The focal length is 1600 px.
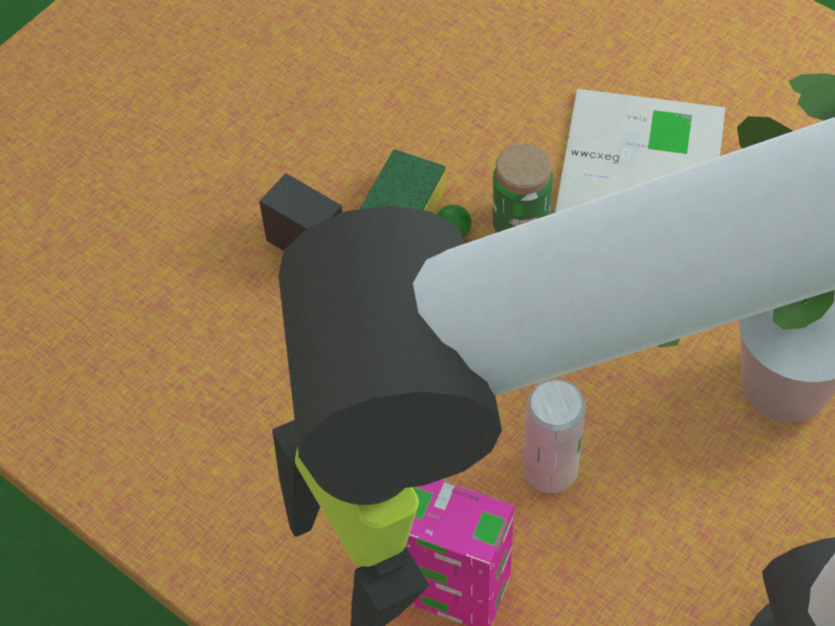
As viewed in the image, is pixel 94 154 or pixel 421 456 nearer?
pixel 421 456

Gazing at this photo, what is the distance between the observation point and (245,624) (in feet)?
4.803

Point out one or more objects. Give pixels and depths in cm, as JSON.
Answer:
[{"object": "can", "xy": [553, 435], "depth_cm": 142.3}]

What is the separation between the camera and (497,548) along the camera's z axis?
1.336 metres

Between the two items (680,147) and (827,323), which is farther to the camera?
(680,147)

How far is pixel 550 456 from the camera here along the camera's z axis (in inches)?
57.35

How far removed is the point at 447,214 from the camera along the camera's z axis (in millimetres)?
1658

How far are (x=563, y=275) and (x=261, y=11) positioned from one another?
115.2 centimetres

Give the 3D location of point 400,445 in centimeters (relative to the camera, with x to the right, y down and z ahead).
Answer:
(-0.9, 6.9, 83.7)

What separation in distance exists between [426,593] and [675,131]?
0.613 meters

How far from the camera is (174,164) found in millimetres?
1753

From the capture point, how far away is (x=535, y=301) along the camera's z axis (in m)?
0.802

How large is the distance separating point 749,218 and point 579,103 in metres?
1.015

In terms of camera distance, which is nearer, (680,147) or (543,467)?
(543,467)

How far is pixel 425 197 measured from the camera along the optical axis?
5.474 feet

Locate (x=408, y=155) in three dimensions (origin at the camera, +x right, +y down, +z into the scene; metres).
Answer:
(-0.010, -0.168, 1.699)

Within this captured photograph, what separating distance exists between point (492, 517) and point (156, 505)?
1.199 ft

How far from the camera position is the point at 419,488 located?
1.361 m
